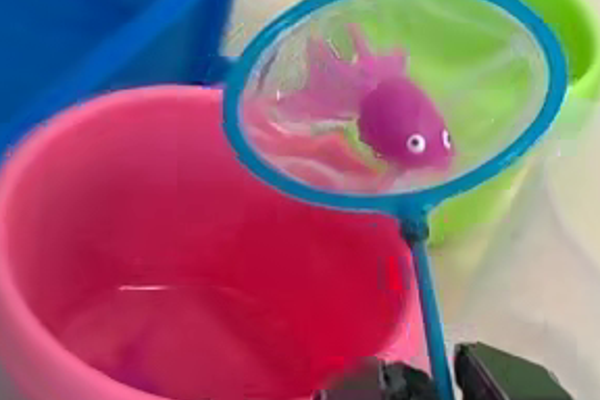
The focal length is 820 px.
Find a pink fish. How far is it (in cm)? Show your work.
Location: (369, 92)
Edges: (362, 138), (401, 50)
Apparent size = √((401 - 362)² + (138 - 50)²) = 96 px
Physical size ≈ 2.3 cm
Depth = focal length · physical size / apparent size = 820 · 2.3 / 96 = 19.6 cm
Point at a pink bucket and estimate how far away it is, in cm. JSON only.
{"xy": [171, 307], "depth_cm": 25.4}
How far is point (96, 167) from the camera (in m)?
0.212
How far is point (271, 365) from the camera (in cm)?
25.5
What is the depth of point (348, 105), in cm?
18.6
